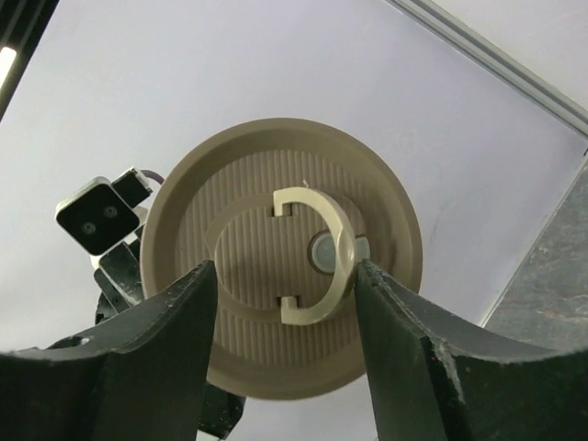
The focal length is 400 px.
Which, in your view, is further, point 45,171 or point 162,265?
point 45,171

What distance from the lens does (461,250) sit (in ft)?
2.60

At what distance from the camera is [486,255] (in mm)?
800

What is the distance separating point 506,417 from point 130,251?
24.0cm

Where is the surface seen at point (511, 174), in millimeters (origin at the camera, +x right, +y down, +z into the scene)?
(425, -91, 776)

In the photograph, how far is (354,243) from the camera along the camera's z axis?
155 millimetres

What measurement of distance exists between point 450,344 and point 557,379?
0.094 feet

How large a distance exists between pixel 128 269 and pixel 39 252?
593 millimetres

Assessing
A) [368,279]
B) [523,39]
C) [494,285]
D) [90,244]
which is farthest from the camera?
[494,285]

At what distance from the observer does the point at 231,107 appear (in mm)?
702

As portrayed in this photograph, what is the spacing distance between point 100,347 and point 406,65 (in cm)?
75.9

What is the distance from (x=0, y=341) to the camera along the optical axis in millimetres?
730

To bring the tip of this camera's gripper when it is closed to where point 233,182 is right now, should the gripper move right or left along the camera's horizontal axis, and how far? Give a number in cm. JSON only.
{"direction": "left", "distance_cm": 2.2}

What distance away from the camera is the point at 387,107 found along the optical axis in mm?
732

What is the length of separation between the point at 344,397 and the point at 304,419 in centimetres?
9.5

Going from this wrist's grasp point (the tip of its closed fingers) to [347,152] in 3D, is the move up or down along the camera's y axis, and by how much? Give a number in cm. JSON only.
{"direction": "up", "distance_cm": 4.5}

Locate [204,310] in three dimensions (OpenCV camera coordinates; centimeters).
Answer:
(-2.8, 2.8, 12.5)

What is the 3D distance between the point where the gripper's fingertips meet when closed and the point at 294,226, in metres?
0.02

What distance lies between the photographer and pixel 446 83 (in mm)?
734

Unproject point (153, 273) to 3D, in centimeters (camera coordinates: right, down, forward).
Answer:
(-5.5, 2.1, 15.7)

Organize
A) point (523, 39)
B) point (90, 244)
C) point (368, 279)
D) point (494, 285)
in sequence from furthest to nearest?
point (494, 285), point (523, 39), point (90, 244), point (368, 279)

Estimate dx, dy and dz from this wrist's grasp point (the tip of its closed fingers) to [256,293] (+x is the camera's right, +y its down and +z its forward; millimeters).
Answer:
(-12, 12, 10)

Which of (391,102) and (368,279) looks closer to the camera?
(368,279)

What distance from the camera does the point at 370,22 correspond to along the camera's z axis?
70.4 cm

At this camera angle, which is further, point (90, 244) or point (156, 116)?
point (156, 116)

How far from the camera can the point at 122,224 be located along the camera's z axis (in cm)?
28.0

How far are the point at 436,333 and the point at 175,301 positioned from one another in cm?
6.3
